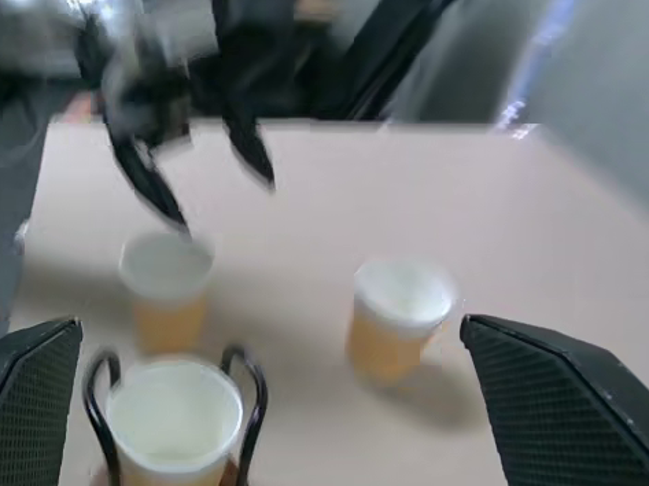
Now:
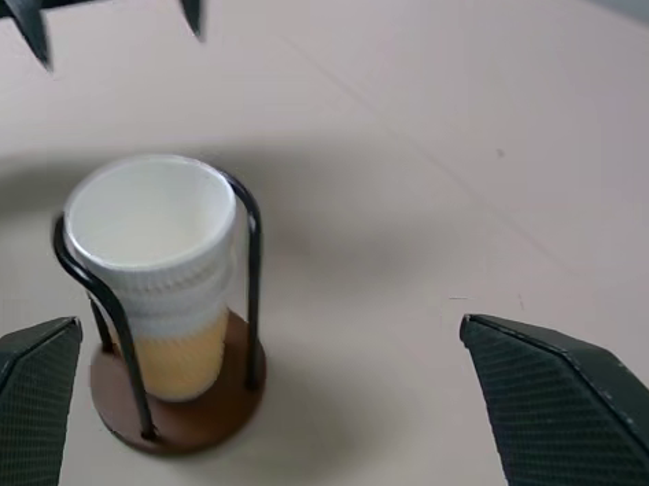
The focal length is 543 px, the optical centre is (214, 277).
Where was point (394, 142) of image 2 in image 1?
hidden
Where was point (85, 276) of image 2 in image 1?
[99, 421]
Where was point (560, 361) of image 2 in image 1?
on the gripper
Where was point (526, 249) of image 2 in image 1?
hidden
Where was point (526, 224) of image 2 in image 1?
hidden
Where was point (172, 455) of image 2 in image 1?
out of view
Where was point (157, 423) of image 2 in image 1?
out of view
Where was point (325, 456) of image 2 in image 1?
out of view
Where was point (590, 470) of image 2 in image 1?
on the gripper
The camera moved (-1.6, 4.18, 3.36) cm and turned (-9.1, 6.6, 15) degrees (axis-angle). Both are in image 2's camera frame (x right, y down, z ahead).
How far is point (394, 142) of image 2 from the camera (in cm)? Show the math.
In image 1: hidden, so can't triangulate
Depth ≈ 47.1 cm
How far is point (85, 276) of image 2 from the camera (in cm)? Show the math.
In image 1: (99, 421)
Lens distortion: small
Corrected for the turn = (99, 421) rotated by (9.1, -6.6, -15) degrees = (68, 368)
Shift in y = 368 − 276 = 92 px
Pixels from centre = 368 − 277 = 91 px
Depth = (focal length × move down − pixels from centre × move ahead) / shift = (543 × 4.18 − 91 × 3.36) / 92 = (2269.74 − 305.76) / 92 = 1963.98 / 92 = 21.3 cm
